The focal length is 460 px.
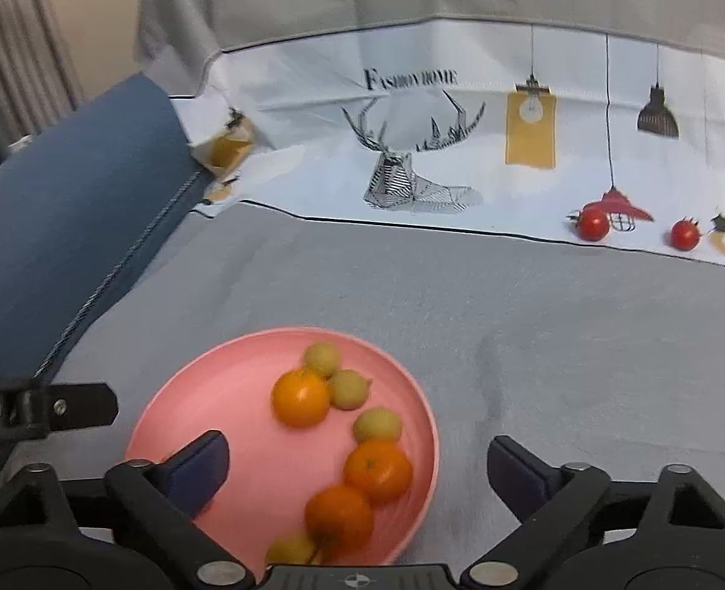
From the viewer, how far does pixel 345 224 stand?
47.4cm

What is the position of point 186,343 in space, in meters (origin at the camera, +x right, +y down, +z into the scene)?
(-0.146, 0.039, 0.364)

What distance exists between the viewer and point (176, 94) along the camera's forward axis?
522 mm

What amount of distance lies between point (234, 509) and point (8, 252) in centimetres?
27.4

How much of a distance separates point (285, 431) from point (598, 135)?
482 millimetres

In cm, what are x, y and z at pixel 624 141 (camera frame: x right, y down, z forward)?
(31.5, -19.1, 47.6)

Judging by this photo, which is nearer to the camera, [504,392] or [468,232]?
[504,392]

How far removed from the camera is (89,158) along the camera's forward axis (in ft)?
1.307

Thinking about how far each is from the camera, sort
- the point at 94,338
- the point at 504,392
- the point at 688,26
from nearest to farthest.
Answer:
1. the point at 504,392
2. the point at 94,338
3. the point at 688,26

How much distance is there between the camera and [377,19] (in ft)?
1.624

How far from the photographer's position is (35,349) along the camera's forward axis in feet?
1.032

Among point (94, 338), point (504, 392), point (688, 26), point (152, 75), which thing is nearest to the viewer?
point (504, 392)

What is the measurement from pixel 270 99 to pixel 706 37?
0.581 metres

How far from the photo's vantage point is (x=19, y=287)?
301 mm

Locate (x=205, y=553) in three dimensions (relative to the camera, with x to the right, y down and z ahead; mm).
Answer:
(-24, 38, 59)

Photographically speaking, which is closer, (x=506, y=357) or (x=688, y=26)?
(x=506, y=357)

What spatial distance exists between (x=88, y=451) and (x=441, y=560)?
26.0 cm

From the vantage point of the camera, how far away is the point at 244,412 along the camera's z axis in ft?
1.004

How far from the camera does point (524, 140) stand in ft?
1.685

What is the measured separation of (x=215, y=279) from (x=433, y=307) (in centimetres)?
20.2

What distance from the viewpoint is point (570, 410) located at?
0.930ft

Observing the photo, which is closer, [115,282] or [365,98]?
[115,282]

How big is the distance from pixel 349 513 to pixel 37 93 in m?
0.986
